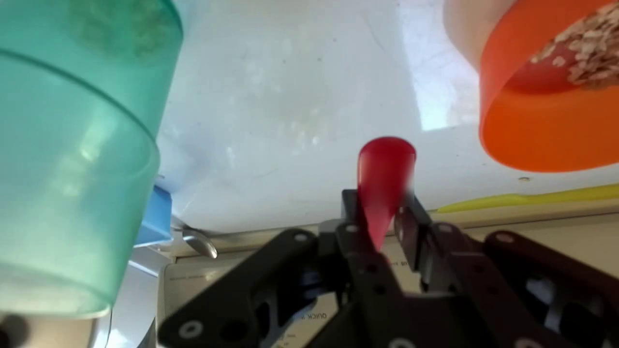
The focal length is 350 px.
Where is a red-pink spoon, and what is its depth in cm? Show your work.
Location: (386, 177)
Opposite edges: (357, 188), (403, 197)
Span in pixels = sqrt((403 - 357)^2 + (197 - 188)^2) = 47 px
Physical span: about 2.0 cm
Depth = focal length * physical span / span in pixels = 350 * 2.0 / 47 = 14.9 cm
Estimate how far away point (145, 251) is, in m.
0.48
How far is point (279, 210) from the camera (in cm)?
37.0
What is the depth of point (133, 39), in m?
0.15
